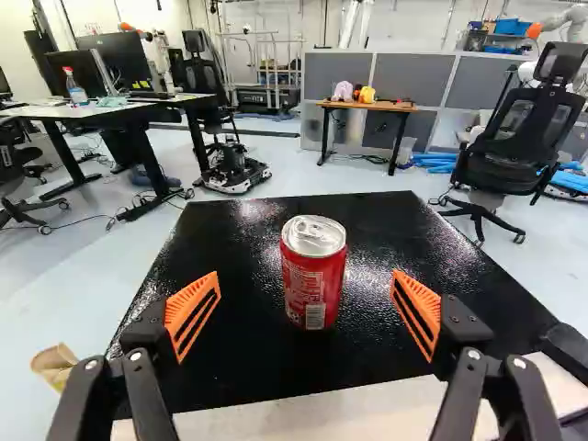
Please tell me whether the drink can at (312, 280) or the surface at (401, 91) is farther from the camera.
A: the drink can at (312, 280) B: the surface at (401, 91)
=> B
Please estimate how far the drink can at (312, 280) lies from the surface at (401, 91).
A: 14.608 m B: 8.691 m C: 3.077 m D: 5.171 m
=> C
How far does the camera sit from the surface at (550, 141)?
A: 0.308 m B: 0.491 m C: 1.241 m D: 0.780 m
=> C
Work out how far the surface at (261, 283) is from the surface at (538, 374).
A: 0.396 m B: 0.237 m
=> B
How far is the surface at (332, 333) from me, looking through this camera?
A: 0.221 m B: 0.129 m
=> A
In terms of distance from the camera, by what margin does the surface at (390, 66) exceed the surface at (82, 237)?
A: 0.823 m B: 1.754 m C: 0.386 m
=> A
Is the surface at (538, 374) less than 0.041 m away from where the picture was taken?
A: No B: Yes
=> A
